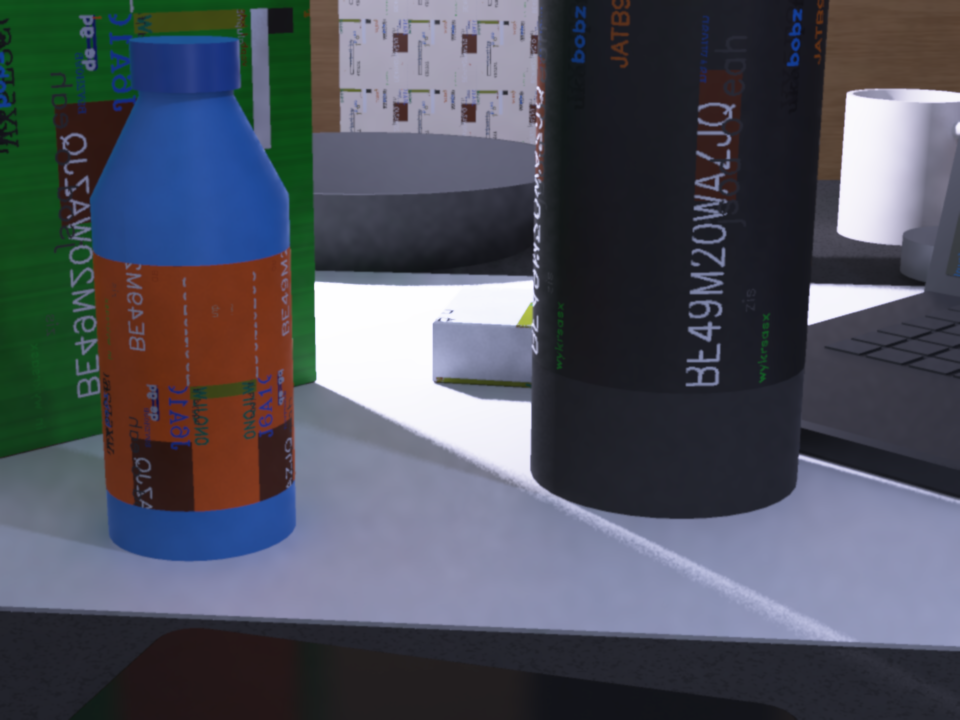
Is the bottle located at column 193, row 315 nearer the camera than the point at column 28, row 331 is?
(A) Yes
(B) No

(A) Yes

Let me know the depth of the point at column 437, row 177.
(A) 48.5 cm
(B) 100.4 cm

(B) 100.4 cm

Which has the larger depth value, the point at column 825, row 429 or the point at column 203, row 671?
(A) the point at column 203, row 671
(B) the point at column 825, row 429

(B) the point at column 825, row 429

What's the distance from my viewpoint to the point at column 98, row 451?
(A) 163.3 cm
(B) 54.5 cm
(C) 94.3 cm

(B) 54.5 cm

I want to know how far the point at column 7, row 92 is from the camera.
(A) 28.4 cm
(B) 165.9 cm
(C) 51.1 cm
(D) 92.1 cm

(C) 51.1 cm

Tell me the distance from the viewpoint to the point at column 48, row 477.
(A) 31.8 cm
(B) 51.9 cm

(B) 51.9 cm

